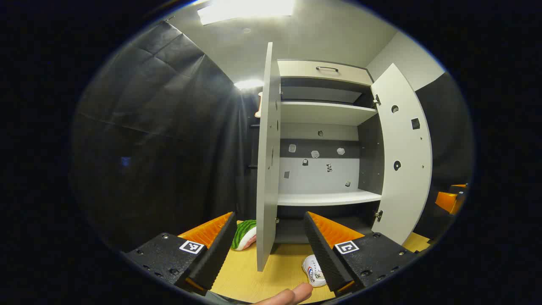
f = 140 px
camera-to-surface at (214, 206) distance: 0.84 m.
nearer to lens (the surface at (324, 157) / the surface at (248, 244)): The surface at (248, 244).
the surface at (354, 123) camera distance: 0.71 m.
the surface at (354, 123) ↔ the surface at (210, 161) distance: 0.96 m.
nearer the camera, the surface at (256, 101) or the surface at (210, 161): The surface at (210, 161).
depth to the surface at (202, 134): 0.74 m.
